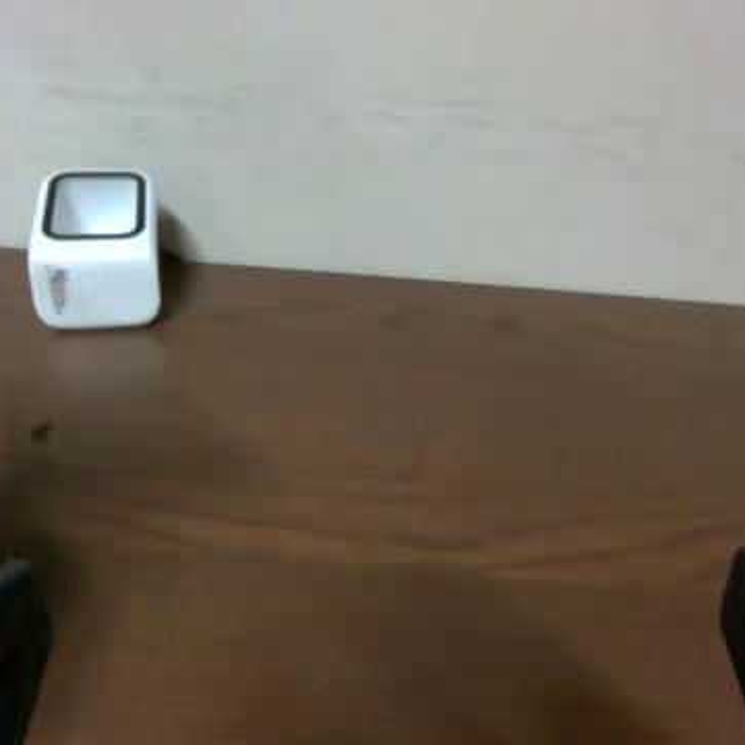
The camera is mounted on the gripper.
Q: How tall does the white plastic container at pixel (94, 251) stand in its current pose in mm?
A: 85 mm
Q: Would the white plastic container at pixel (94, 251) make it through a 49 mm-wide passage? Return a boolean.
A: False
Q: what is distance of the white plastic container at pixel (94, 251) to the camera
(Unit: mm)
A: 463 mm
